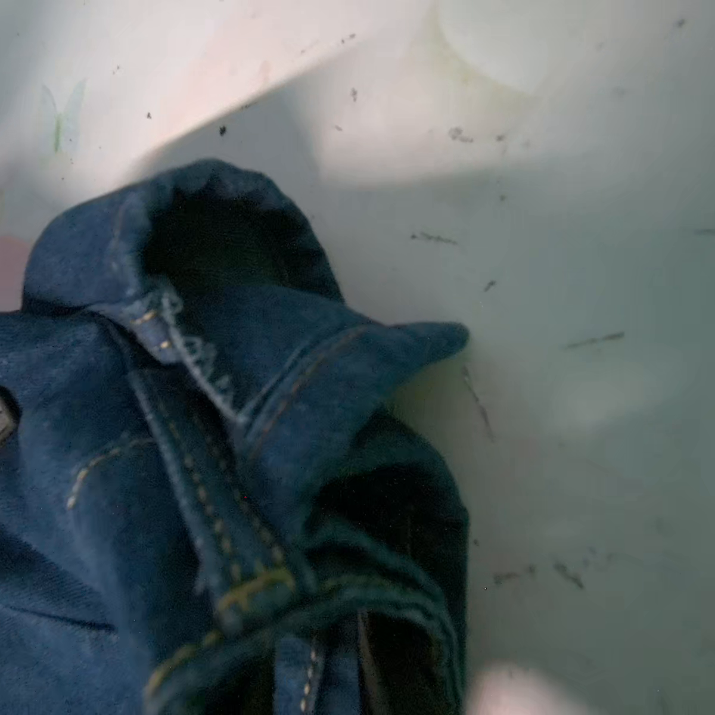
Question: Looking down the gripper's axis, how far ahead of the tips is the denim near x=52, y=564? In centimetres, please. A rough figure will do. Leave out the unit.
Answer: 3

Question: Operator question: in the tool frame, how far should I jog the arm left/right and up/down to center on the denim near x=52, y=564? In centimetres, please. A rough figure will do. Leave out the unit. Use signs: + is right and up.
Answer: -8, -2

